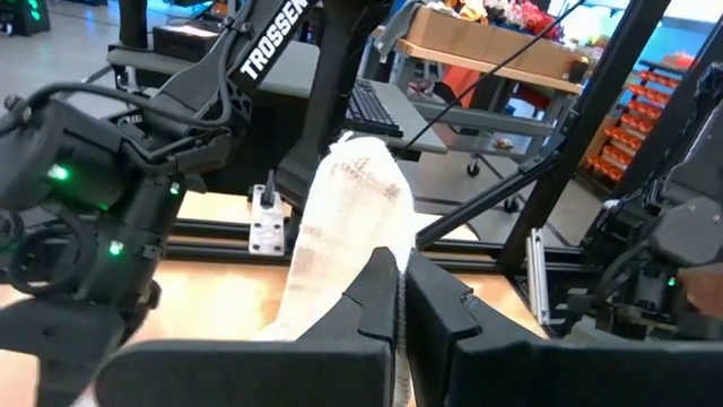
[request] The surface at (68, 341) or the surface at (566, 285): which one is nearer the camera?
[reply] surface at (68, 341)
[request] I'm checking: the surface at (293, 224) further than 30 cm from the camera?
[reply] yes
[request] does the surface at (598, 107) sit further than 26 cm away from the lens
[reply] yes
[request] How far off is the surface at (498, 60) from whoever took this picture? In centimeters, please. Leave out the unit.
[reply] 213.1
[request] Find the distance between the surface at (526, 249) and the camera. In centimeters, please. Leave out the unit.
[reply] 60.5
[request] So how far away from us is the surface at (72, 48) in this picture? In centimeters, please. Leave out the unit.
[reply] 341.3
